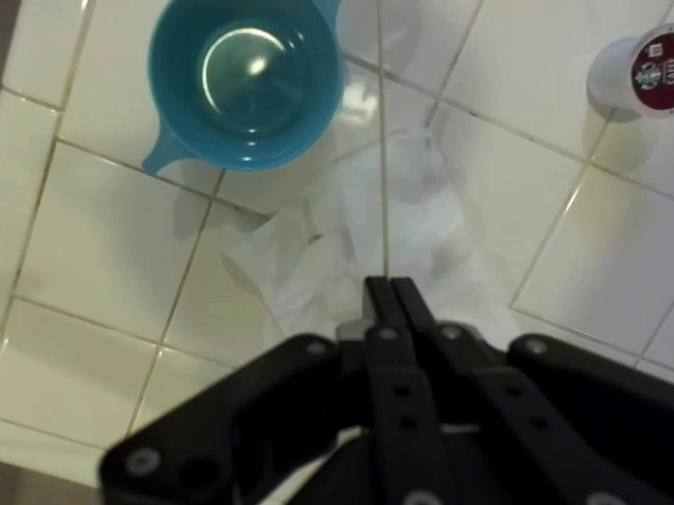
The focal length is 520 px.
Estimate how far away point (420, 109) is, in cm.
32.5
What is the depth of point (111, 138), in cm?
32.1
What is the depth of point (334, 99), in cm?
26.1
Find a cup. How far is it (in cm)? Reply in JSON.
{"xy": [246, 151], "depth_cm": 29.5}
